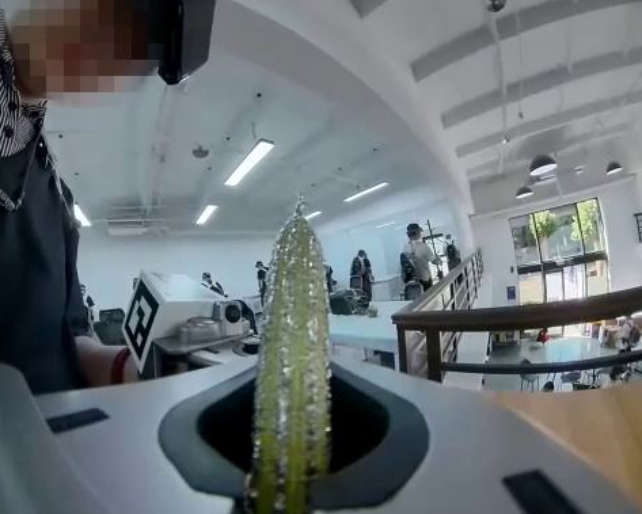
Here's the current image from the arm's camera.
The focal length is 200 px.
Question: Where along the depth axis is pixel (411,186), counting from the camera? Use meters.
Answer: The depth is 5.129 m.

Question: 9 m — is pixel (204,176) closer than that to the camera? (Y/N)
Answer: Y

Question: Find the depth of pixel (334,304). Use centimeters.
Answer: The camera is 200.8 cm from pixel (334,304).

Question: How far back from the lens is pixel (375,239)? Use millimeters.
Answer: 5791 mm.

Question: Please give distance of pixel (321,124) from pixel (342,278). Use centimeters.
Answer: Looks like 440.2 cm.

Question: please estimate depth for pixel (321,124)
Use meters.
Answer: Somewhere near 3.086 m.

